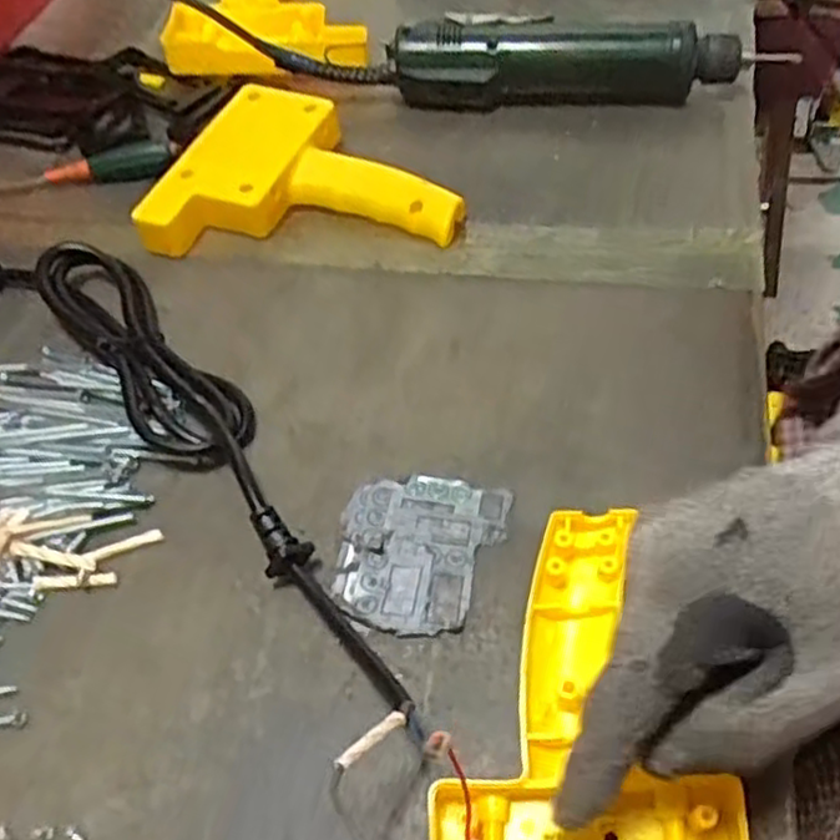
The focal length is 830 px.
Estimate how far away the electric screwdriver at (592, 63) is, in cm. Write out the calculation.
Edges: (388, 63), (796, 63)
Actual span parallel to the image plane ≈ 25.7 cm
Apparent span = 796 − 388 = 408 px
Depth = focal length × actual span ÷ apparent span = 830 × 25.7 ÷ 408 = 52.3 cm
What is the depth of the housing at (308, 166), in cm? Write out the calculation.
Edges: (130, 214), (464, 201)
Actual span parallel to the image plane ≈ 18.9 cm
Apparent span = √((464 − 130)² + (214 − 201)²) = 334 px
Depth = focal length × actual span ÷ apparent span = 830 × 18.9 ÷ 334 = 47.0 cm
